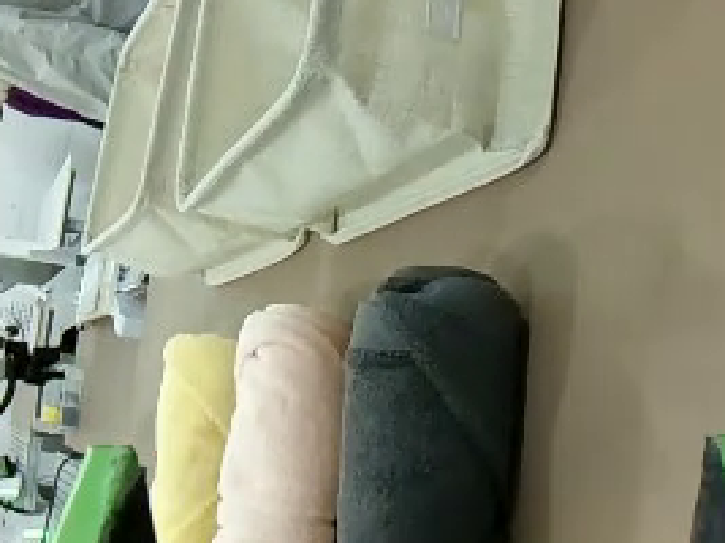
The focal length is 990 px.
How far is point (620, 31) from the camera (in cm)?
45.4
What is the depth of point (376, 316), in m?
0.44
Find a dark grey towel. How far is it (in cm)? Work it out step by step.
Location: (435, 346)
Edge pixels: (340, 492), (510, 506)
Size in the image = √((510 - 340)² + (506 - 492)²) = 171 px
Real size ≈ 7.7 cm
Distance = focal length × real size / size in the image = 990 × 7.7 / 171 = 44.6 cm
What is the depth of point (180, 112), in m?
0.71
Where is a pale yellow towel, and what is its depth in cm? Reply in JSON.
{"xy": [196, 405], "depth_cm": 73.8}
